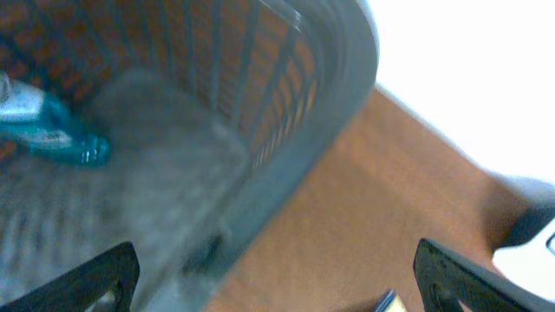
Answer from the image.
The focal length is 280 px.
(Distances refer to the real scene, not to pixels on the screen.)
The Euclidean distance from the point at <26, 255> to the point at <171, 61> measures 269 millimeters.
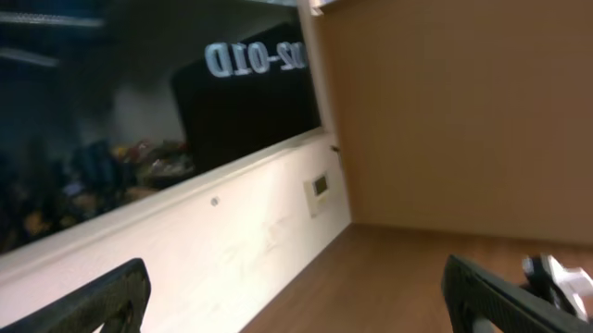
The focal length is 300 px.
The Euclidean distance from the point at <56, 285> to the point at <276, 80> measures 730 millimeters.
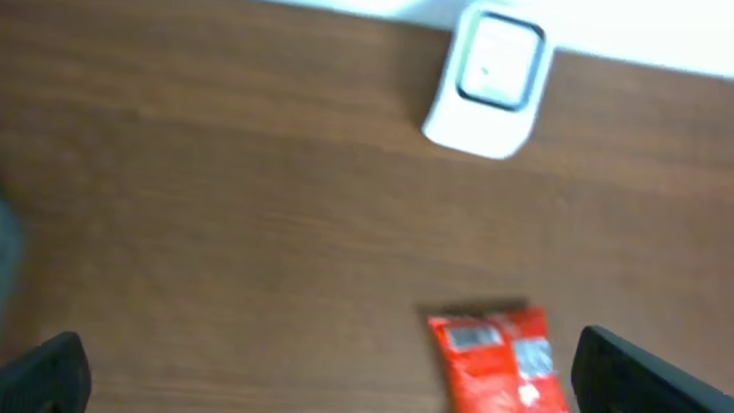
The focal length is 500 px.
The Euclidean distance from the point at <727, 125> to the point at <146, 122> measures 633 millimeters.
